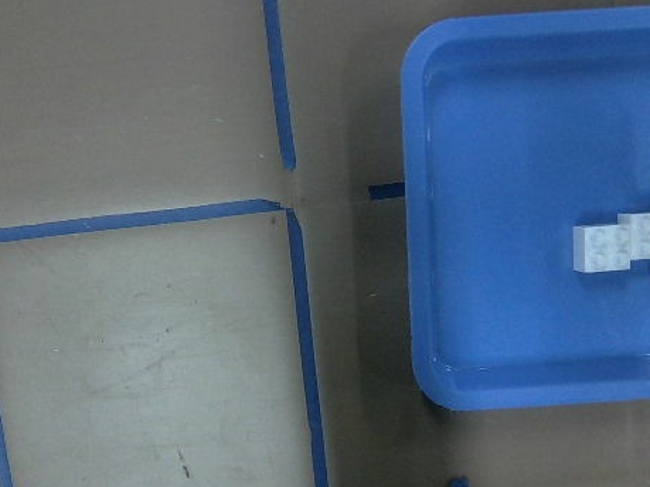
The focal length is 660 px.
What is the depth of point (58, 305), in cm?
48.4
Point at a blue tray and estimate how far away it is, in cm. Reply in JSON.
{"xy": [548, 122], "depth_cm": 46.8}
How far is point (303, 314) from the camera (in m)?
0.486
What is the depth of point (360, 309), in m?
0.486
